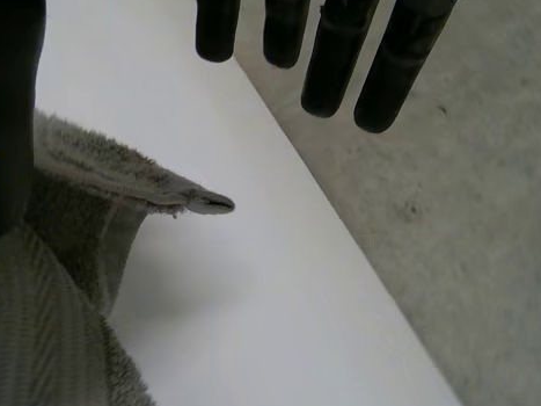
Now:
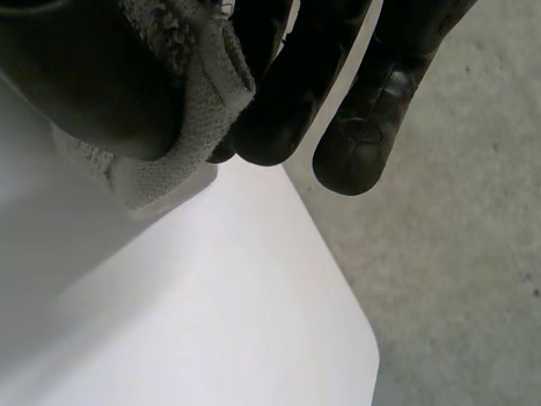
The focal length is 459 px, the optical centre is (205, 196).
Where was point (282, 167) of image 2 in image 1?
[425, 351]
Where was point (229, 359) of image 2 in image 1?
out of view
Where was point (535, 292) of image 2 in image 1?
out of view
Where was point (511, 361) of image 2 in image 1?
out of view
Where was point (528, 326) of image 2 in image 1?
out of view
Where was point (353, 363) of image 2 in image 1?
out of view
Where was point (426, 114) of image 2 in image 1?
out of view
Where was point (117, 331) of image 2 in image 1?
out of view
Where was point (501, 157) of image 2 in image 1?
out of view
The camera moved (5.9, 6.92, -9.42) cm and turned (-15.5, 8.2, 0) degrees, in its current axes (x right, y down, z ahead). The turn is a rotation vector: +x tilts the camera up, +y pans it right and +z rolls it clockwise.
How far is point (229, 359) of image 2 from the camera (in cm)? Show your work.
Same point in image 1: out of view, so can't triangulate
Depth ≈ 36.9 cm
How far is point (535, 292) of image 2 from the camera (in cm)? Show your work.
Same point in image 1: out of view, so can't triangulate
Depth ≈ 56.4 cm
